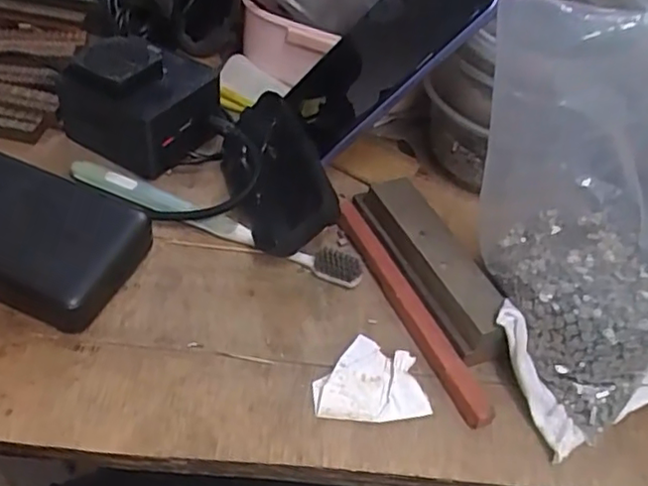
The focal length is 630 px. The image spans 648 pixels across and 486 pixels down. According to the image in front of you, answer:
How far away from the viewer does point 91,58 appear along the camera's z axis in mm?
365

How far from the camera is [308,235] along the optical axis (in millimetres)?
339

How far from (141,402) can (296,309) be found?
93mm

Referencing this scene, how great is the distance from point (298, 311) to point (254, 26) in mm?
215

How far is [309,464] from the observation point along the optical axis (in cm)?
27.8

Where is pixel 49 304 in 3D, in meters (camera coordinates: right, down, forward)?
(-0.132, 0.030, 0.295)

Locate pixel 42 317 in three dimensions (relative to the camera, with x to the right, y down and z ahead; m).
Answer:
(-0.138, 0.037, 0.301)

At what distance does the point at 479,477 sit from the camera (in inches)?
11.26

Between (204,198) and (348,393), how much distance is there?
15.6cm

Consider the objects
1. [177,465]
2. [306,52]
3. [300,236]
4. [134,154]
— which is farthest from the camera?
[306,52]

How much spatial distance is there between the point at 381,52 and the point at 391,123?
5.6 centimetres

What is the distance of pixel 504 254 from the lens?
340 millimetres

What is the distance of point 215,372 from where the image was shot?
0.302m

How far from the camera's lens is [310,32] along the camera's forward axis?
16.21 inches

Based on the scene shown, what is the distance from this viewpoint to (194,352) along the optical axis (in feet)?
1.004

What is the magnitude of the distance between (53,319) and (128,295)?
42 mm

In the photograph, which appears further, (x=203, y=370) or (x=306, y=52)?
(x=306, y=52)

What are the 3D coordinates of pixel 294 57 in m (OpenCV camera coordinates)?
(-0.021, -0.128, 0.433)

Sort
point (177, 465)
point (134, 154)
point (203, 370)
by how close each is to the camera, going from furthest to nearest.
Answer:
point (134, 154), point (203, 370), point (177, 465)

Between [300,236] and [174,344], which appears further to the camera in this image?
[300,236]

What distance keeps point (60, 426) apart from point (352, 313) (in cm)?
15.5

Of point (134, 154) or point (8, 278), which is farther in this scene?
point (134, 154)

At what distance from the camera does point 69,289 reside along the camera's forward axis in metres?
0.290
